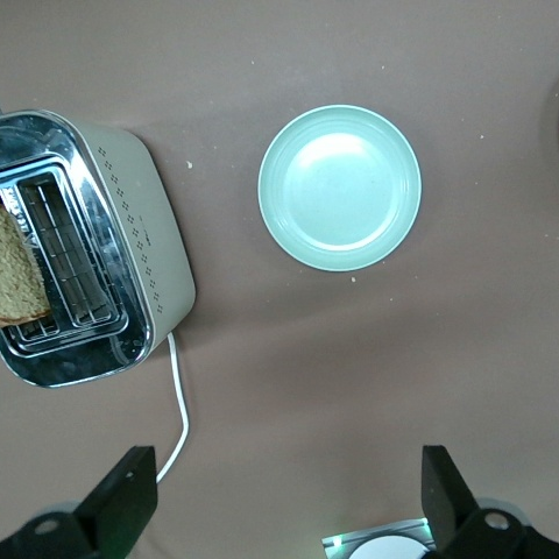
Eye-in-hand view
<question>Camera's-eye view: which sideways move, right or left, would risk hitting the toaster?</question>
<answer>left</answer>
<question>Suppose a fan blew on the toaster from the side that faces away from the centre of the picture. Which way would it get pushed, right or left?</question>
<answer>right</answer>
